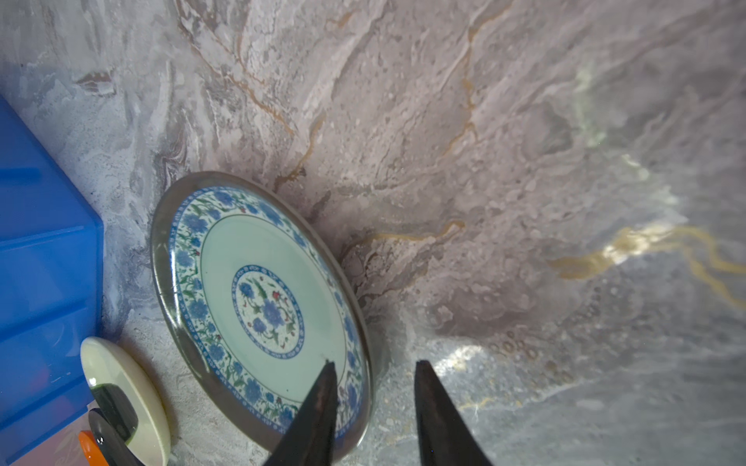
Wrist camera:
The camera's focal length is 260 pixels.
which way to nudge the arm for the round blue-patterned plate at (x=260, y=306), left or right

Left.

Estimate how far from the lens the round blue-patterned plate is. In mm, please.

151 millimeters.

